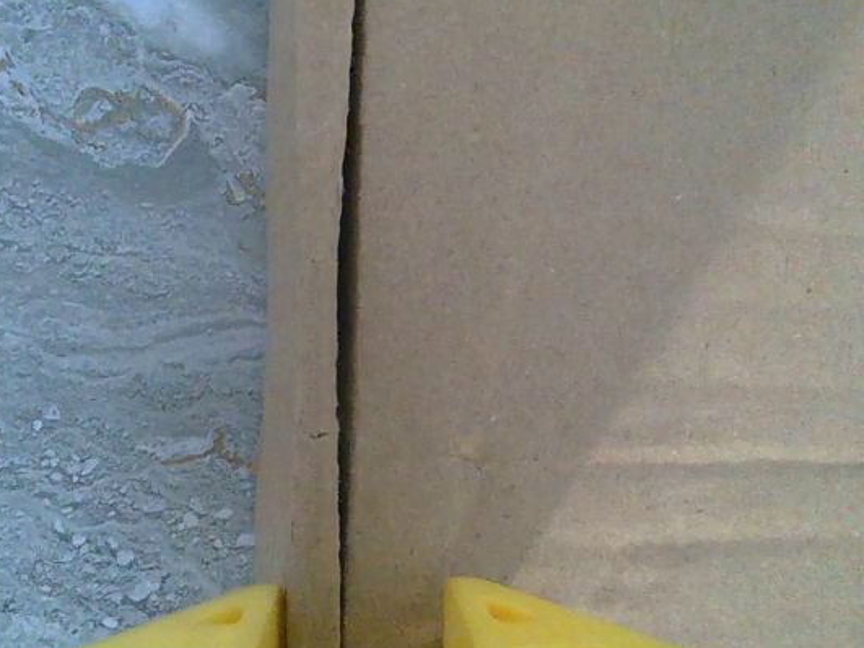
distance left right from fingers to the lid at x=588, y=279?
4.9 centimetres right
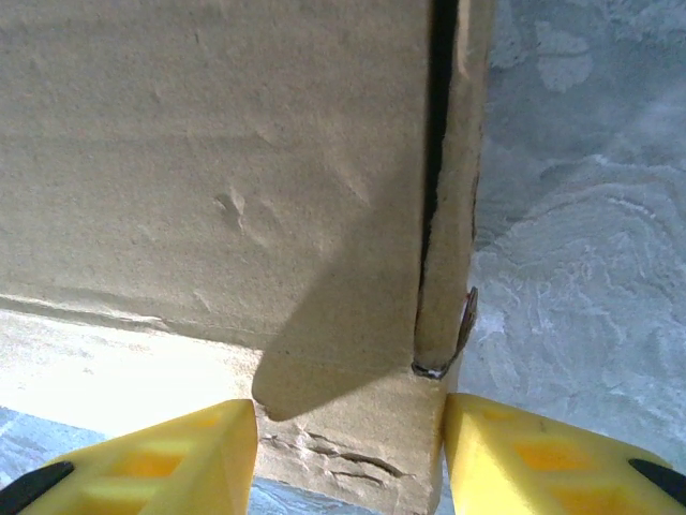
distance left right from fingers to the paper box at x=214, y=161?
2.4 centimetres left
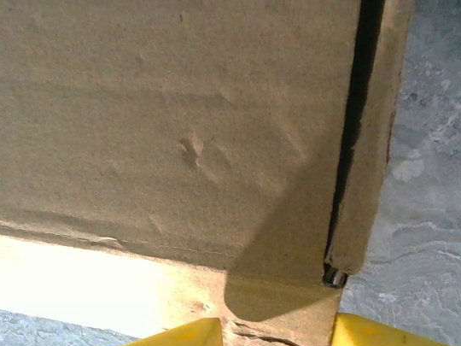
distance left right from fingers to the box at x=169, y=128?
2.5 centimetres left
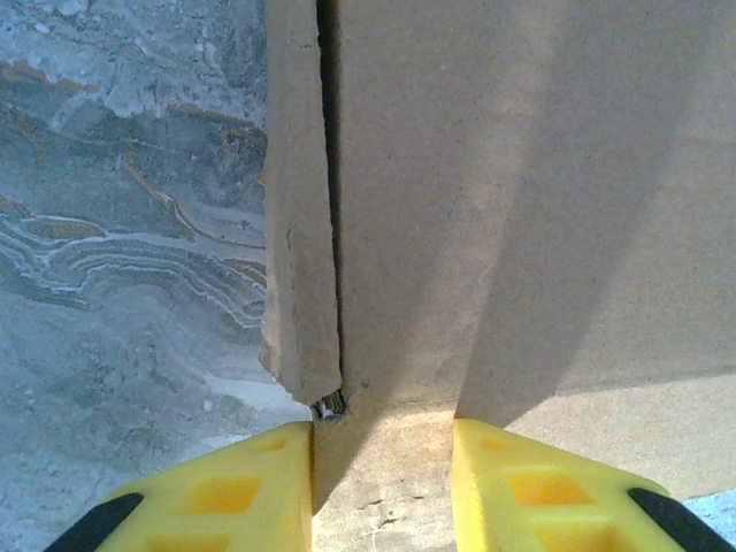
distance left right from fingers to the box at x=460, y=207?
1.5 centimetres right
